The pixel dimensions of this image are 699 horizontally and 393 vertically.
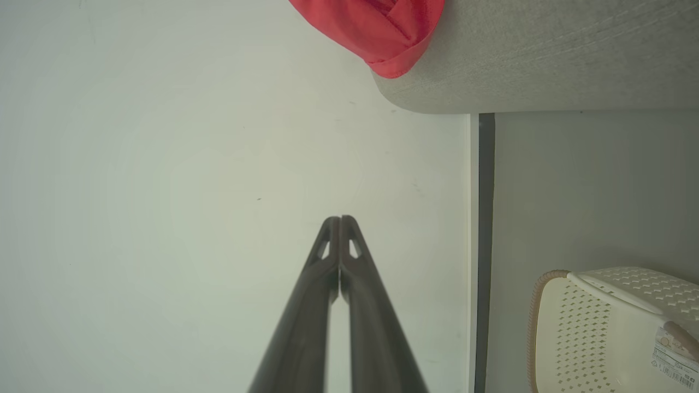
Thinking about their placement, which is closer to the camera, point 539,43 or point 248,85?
point 539,43

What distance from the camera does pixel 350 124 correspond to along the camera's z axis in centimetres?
59.7

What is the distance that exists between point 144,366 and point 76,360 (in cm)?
15.1

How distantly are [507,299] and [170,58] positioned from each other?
983mm

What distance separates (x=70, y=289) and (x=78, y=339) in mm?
136

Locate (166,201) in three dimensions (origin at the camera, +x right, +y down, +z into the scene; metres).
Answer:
(-0.393, 0.014, 0.576)

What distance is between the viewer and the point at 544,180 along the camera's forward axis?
550mm

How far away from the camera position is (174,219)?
590mm

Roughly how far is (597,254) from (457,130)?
361mm

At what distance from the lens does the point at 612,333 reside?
1.428ft

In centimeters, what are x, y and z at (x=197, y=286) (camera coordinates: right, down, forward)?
(-36.1, 22.2, 64.2)

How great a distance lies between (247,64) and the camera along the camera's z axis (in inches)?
20.98

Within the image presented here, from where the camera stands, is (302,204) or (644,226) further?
(302,204)

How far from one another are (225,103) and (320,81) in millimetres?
202

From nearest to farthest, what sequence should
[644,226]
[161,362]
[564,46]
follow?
[564,46]
[644,226]
[161,362]

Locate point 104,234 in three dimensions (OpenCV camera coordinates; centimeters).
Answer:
(-53.4, 8.7, 57.1)

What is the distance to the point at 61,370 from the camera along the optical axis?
23.62 inches

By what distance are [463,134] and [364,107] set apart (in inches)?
9.79

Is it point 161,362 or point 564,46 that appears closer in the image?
point 564,46

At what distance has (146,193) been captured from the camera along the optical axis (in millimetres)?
563

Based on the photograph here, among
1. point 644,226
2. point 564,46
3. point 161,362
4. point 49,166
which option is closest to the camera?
point 564,46

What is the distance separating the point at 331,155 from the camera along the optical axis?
2.007 ft

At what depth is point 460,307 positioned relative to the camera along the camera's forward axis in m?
0.794
